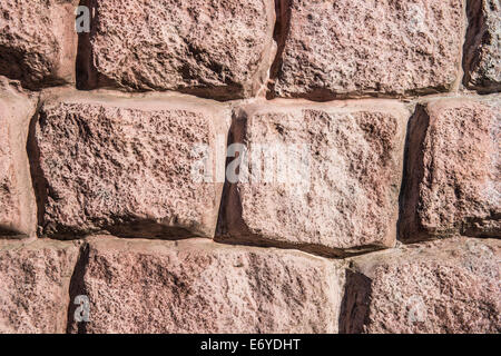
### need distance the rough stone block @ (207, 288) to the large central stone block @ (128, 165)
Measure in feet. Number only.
0.9

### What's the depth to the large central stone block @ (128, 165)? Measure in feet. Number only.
5.8

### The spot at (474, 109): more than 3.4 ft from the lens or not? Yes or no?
yes

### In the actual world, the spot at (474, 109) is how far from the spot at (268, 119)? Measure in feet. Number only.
1.4

